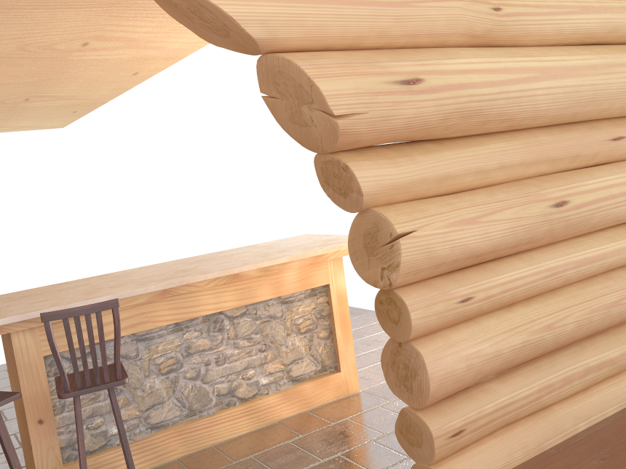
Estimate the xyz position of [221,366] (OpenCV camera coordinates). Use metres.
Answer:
(-0.67, 0.98, 4.75)

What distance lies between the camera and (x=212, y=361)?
474 centimetres

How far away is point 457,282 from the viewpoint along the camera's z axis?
12.1 ft

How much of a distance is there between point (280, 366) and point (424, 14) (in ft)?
9.24

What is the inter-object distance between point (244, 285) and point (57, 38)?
2.22 metres

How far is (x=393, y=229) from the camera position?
337cm

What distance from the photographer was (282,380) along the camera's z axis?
16.6ft

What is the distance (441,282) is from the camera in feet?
12.0

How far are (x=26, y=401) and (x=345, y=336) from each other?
2.44 metres

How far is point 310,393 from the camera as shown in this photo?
5117 millimetres

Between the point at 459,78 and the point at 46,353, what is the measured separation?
2985mm

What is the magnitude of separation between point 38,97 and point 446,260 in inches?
206

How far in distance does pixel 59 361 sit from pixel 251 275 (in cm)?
164

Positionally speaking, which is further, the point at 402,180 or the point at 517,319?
the point at 517,319

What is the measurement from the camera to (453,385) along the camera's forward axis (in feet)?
11.9

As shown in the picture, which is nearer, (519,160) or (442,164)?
(442,164)

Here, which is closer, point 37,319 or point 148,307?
point 37,319

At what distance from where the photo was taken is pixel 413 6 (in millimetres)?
3471

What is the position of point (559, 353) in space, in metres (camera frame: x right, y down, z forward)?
(1.63, 0.79, 4.29)

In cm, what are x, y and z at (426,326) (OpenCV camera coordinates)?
(62, 50, 353)

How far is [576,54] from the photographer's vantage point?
421cm

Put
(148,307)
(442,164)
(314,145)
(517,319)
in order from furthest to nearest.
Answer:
(148,307) → (517,319) → (442,164) → (314,145)

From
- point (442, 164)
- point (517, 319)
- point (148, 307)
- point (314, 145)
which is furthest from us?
point (148, 307)
